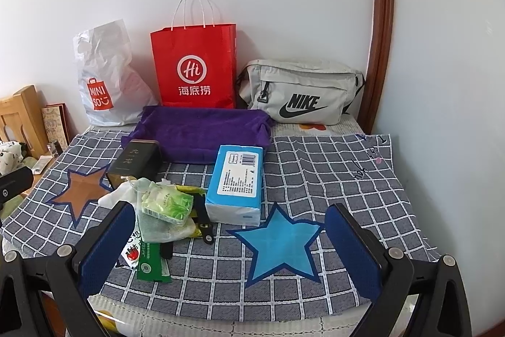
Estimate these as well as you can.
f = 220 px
If this photo were rotated a full 360 degrees, would the blue tissue pack end up to the left or right of the brown star?

right

In a frame centered on the blue tissue pack with image x pointing right, is the x coordinate of the brown star positive or negative?

negative

